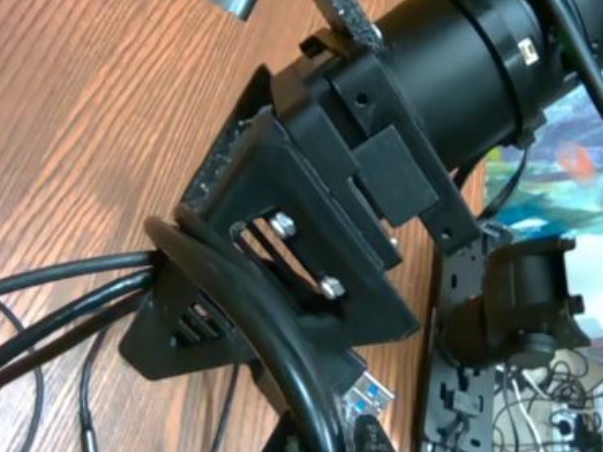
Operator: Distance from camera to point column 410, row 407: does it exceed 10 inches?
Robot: yes
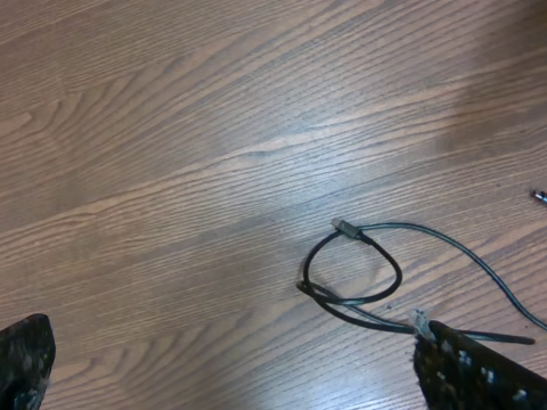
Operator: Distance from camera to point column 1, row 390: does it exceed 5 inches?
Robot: no
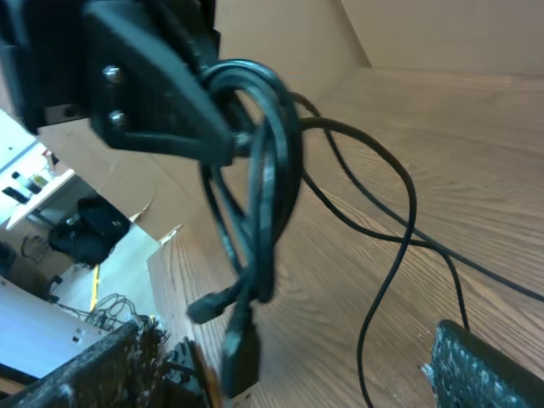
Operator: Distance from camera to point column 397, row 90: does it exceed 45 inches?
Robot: no
